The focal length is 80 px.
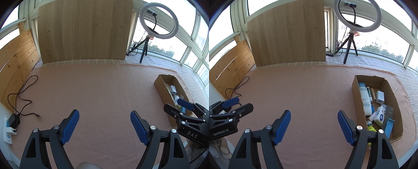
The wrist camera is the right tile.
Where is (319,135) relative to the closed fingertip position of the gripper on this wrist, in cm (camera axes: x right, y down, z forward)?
(1.6, 10.1, 8.8)

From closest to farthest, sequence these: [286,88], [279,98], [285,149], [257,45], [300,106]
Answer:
[285,149] < [300,106] < [279,98] < [286,88] < [257,45]

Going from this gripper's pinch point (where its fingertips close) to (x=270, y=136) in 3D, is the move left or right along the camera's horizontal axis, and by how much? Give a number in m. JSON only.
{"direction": "left", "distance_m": 0.043}

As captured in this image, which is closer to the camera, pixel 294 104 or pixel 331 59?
pixel 294 104

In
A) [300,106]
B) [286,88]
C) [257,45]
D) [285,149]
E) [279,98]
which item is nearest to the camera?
[285,149]

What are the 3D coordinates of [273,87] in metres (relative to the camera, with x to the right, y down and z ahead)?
(-0.200, -0.015, 0.362)

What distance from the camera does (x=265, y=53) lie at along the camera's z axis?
459 millimetres

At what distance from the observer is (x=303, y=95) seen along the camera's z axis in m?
0.316

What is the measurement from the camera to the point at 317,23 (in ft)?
1.050

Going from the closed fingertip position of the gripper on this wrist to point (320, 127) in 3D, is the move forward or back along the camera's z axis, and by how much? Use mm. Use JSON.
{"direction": "forward", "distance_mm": 104}

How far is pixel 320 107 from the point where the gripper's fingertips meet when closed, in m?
0.153

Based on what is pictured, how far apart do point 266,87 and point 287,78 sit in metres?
0.122

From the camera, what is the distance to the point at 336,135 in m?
0.212

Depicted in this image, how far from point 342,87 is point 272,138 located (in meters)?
0.318

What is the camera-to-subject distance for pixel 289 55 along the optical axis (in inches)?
18.24

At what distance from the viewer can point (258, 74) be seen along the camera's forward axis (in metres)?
0.460

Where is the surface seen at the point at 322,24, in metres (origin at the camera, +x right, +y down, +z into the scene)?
(0.047, -0.354, 0.322)

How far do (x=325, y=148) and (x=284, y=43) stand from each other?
1.818 ft

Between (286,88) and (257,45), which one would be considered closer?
(286,88)

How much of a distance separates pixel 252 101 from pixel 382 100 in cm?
58.0

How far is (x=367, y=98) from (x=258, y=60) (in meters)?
0.719

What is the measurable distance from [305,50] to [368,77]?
1.224 feet

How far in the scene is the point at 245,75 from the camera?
48.0cm

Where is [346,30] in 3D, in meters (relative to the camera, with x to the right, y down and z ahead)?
(0.197, -0.363, 0.357)

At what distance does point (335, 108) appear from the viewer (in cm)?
27.0

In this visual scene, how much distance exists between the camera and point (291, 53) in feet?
1.497

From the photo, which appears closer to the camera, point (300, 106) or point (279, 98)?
point (300, 106)
